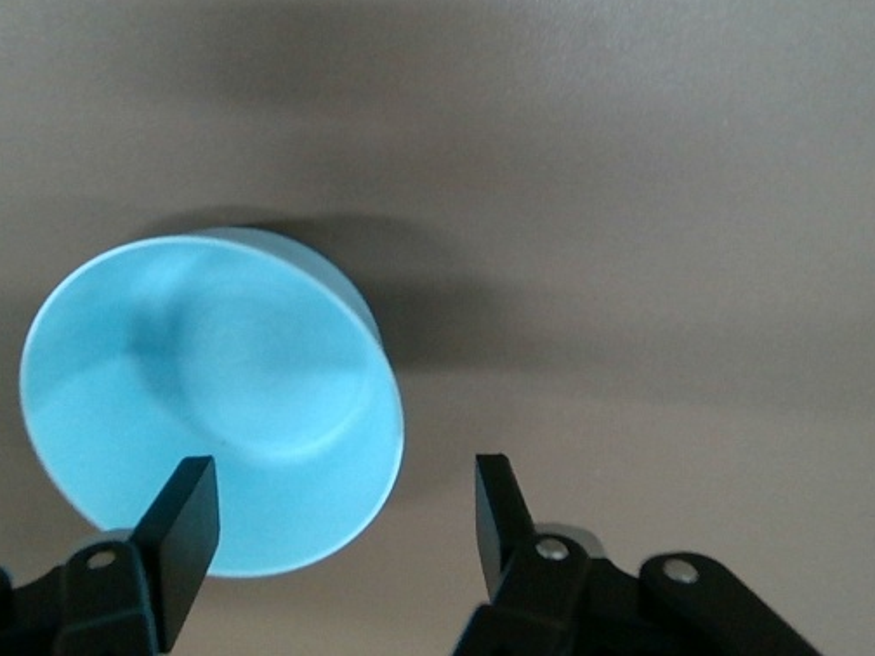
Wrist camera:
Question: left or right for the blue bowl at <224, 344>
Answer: left

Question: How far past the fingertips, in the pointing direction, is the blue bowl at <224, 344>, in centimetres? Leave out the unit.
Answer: 8.9

